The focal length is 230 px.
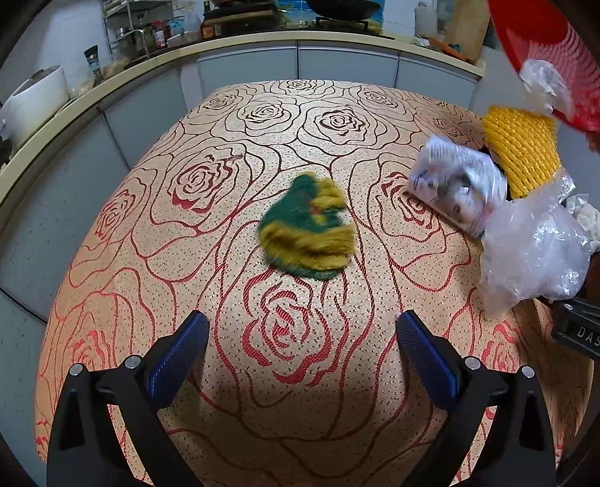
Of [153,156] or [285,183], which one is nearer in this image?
[285,183]

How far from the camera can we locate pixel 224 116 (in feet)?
0.891

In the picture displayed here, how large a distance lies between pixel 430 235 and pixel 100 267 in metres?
0.248

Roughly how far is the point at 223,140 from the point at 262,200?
0.117 m

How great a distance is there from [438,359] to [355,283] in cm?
6.6

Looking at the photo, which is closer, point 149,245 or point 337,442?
point 337,442

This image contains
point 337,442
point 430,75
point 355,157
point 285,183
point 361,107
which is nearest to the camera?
point 337,442

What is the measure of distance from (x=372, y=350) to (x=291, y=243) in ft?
0.228

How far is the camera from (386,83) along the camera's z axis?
2.227 ft

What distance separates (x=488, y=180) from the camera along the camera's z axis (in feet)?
0.371

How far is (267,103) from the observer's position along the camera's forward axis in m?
0.292

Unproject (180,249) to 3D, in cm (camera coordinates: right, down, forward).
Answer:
(-7.9, 0.4, 14.2)

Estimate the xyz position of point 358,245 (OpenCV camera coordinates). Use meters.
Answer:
(0.036, 0.001, 0.142)

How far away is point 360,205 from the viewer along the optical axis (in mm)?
163

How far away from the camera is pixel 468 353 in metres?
0.096

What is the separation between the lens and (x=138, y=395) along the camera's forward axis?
0.047 metres

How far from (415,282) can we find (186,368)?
128 millimetres

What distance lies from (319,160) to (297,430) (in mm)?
196

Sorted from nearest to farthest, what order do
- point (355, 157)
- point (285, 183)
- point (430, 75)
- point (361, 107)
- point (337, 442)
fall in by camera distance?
point (337, 442) → point (285, 183) → point (355, 157) → point (361, 107) → point (430, 75)

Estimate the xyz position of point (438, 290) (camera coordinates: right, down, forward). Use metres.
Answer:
(0.083, 0.028, 0.121)

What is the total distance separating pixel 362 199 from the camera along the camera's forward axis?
16.6cm

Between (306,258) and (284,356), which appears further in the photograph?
(306,258)

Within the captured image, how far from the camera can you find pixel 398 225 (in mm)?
151
